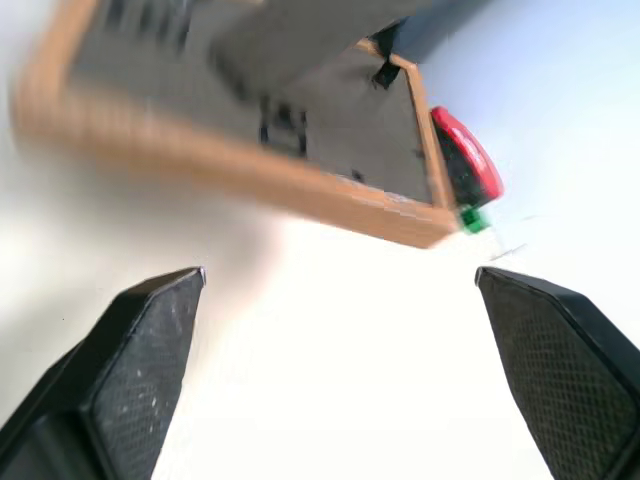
Prompt: The spot at x=415, y=150 vs the spot at x=148, y=356, which is nearer the lens?
Response: spot at x=148, y=356

Prompt: The spot at x=409, y=81 vs the spot at x=587, y=346, which is nearer the lens?
Response: spot at x=587, y=346

Prompt: The spot at x=502, y=327 nearer to the lens than the spot at x=416, y=118? Answer yes or no.
Response: Yes

Prompt: What distance is the spot at x=559, y=309 from the camera at in cm?
Response: 7.0

